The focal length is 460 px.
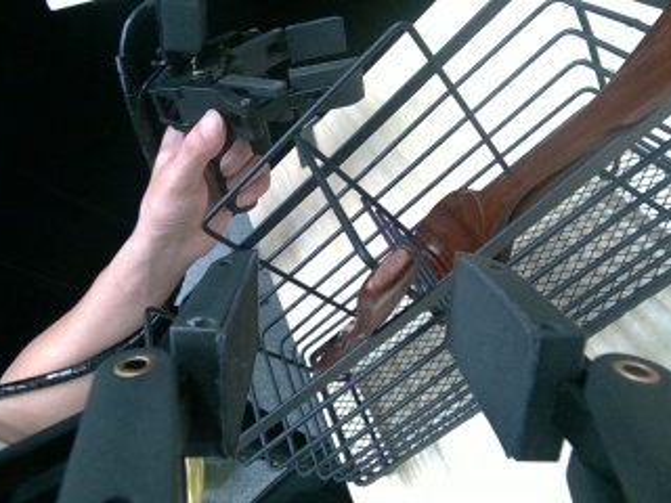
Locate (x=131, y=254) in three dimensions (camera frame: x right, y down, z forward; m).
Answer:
(-0.149, 0.002, 0.324)

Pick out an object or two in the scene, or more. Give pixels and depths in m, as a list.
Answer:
- utensil handles [535, 179]: 0.146 m

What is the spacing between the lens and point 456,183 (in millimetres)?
306

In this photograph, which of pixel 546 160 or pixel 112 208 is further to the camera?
pixel 112 208

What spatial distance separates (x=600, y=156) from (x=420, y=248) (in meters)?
0.102

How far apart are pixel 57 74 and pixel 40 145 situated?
18.0 centimetres

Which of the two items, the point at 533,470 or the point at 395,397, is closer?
the point at 533,470

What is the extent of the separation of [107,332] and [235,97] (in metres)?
0.217

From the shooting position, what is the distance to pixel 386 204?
338mm

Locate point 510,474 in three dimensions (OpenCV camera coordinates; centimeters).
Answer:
(8.2, 10.5, 21.8)

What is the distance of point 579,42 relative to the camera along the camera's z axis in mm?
292

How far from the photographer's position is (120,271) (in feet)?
1.081

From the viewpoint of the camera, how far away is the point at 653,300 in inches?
8.40

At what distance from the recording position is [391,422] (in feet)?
0.836

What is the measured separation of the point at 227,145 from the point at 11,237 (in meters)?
0.952

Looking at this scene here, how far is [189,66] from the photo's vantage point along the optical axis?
26.8 centimetres

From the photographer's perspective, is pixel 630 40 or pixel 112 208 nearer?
pixel 630 40

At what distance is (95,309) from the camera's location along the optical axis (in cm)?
34.2
